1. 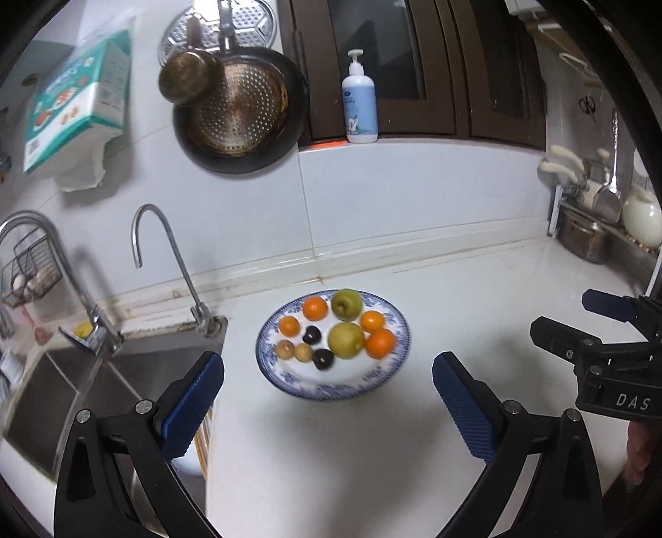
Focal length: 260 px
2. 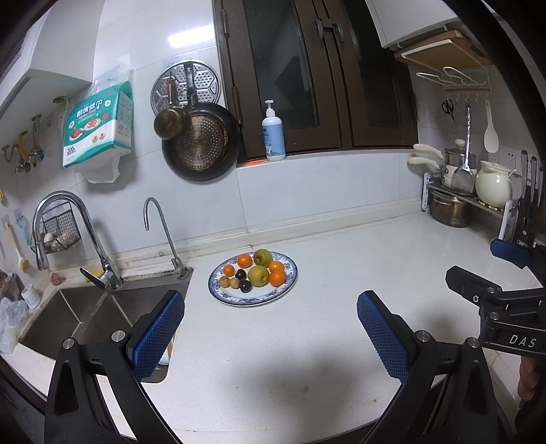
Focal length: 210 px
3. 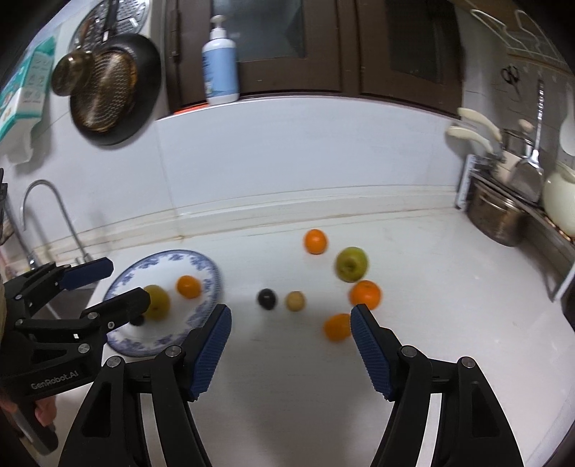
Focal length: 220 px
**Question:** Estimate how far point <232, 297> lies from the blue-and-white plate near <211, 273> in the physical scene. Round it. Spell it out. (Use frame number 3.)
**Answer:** Two inches.

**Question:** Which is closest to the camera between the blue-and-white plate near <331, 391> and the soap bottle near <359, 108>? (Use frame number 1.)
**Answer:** The blue-and-white plate.

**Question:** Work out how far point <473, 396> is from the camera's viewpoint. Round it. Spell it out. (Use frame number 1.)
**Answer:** Three inches.

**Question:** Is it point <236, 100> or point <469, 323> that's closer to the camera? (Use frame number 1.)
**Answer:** Point <236, 100>.

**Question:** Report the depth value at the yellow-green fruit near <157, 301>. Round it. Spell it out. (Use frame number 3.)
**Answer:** Ten inches.

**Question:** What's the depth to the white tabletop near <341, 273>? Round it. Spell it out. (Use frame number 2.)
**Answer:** Nineteen inches.

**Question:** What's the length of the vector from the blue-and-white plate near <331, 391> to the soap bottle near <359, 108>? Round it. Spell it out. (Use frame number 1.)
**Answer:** Seventeen inches.

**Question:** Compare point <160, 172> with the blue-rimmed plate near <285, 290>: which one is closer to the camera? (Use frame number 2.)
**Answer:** The blue-rimmed plate near <285, 290>.

